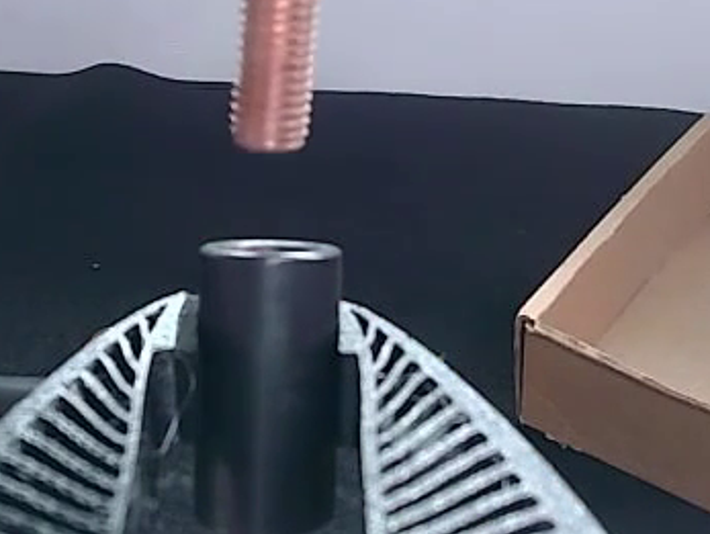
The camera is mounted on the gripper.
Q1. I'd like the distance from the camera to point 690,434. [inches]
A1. 9.8 inches

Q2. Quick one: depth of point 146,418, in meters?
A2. 0.109 meters

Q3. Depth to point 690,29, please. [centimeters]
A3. 42.8 centimeters

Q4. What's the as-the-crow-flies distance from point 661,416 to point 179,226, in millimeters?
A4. 221 millimeters

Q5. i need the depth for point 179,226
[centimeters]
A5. 39.9 centimeters

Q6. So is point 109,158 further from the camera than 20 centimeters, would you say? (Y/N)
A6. Y

